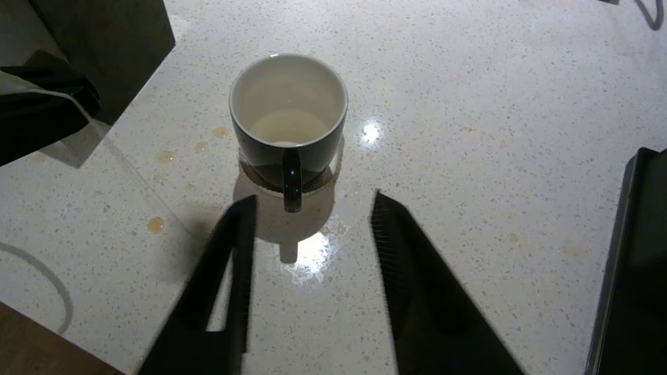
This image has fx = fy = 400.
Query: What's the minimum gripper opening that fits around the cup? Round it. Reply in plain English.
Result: Close to 9 centimetres.
